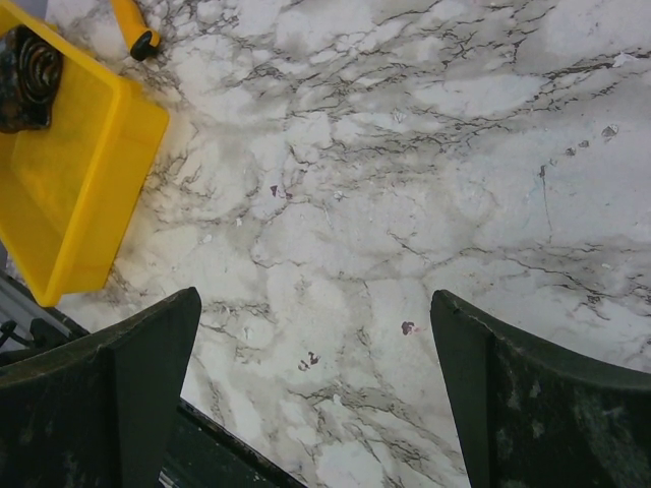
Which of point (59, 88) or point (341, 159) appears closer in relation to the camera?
point (341, 159)

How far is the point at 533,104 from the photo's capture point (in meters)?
0.224

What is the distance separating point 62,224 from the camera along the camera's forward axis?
51.8 cm

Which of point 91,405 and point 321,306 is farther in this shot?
point 321,306

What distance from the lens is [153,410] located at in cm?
11.1

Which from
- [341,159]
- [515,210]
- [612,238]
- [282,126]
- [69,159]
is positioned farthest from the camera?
[69,159]

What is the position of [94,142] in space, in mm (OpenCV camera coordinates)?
(-288, -128, 485)

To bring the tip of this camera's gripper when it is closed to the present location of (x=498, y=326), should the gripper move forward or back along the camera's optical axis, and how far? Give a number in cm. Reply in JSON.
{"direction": "back", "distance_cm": 4.6}

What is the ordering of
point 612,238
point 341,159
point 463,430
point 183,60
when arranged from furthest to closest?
point 183,60 > point 341,159 > point 612,238 > point 463,430

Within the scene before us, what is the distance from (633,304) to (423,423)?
0.134m

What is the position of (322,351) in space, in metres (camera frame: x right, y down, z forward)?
(-0.004, 0.076, 0.291)

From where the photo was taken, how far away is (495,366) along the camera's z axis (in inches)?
3.61

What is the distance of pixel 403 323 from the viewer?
0.850 feet

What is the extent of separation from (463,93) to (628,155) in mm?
96

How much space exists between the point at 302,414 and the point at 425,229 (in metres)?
0.166

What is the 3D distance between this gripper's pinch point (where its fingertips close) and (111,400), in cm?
7.5

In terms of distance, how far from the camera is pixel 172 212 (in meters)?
0.396

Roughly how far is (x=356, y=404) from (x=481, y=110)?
207 mm

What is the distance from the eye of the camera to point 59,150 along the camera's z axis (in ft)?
1.753

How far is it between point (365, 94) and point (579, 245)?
0.169m

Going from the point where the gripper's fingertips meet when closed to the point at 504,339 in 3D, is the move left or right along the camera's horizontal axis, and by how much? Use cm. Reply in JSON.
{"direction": "right", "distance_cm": 4.7}

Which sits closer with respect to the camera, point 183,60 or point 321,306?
point 321,306

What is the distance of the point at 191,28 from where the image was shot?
0.396 m

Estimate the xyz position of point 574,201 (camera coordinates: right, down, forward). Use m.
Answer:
(0.131, -0.024, 0.210)

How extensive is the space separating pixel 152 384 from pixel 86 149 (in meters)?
0.486

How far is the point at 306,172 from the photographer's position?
308 millimetres

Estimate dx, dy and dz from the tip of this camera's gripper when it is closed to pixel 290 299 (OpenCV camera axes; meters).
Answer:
(-0.024, 0.021, 0.161)
